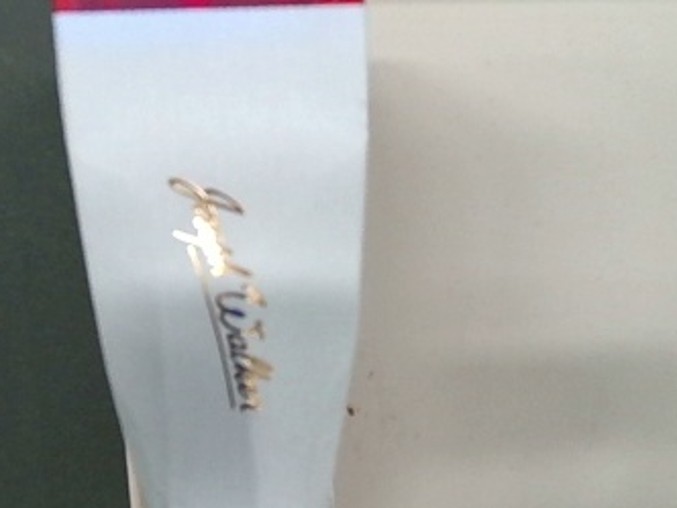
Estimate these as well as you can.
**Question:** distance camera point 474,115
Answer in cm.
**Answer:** 25.2 centimeters

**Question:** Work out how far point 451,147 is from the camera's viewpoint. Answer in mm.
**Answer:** 251 millimeters

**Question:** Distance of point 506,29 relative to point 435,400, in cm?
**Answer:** 11.8 centimeters

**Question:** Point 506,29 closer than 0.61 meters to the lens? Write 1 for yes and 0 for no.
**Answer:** 1

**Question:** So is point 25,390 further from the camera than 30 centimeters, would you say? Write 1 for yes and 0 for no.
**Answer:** 0

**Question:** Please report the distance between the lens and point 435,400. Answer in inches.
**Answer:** 10.2 inches

